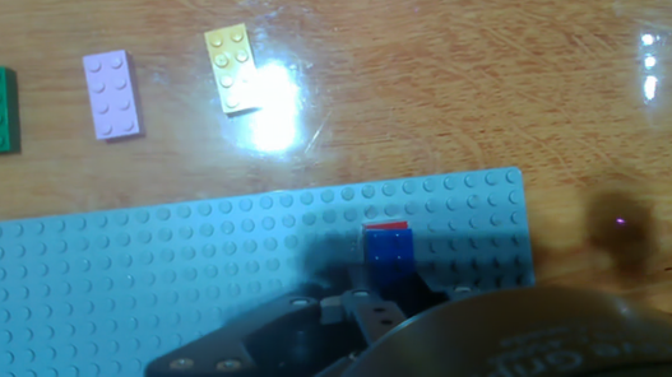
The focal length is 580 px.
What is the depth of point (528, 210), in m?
0.227
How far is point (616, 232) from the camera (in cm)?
22.7
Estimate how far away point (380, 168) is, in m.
0.227
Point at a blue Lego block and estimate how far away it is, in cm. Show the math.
Pixel: (390, 245)
Edges: (366, 259), (414, 256)
Size in the image = sqrt((414 - 366)**2 + (259 - 256)**2) = 48 px
Real size ~ 1.8 cm
Distance = focal length * real size / size in the image = 580 * 1.8 / 48 = 21.8 cm
